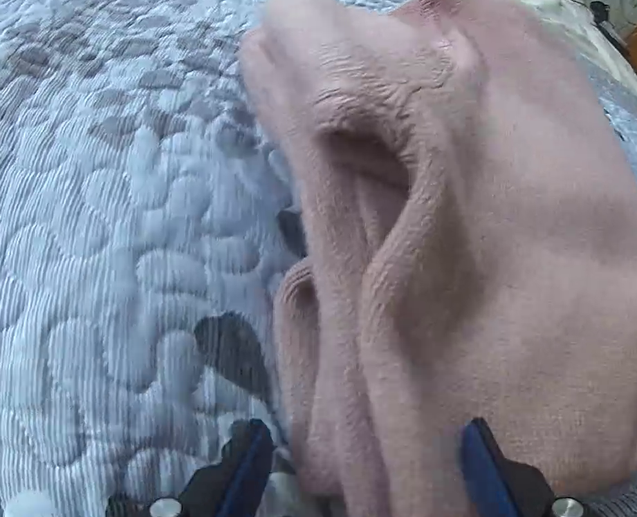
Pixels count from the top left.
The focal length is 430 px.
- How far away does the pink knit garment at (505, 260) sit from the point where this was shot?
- around 0.151 m
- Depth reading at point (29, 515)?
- around 0.081 m
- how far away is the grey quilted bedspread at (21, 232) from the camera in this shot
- around 0.126 m
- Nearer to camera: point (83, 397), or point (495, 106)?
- point (83, 397)
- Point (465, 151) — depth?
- around 0.156 m
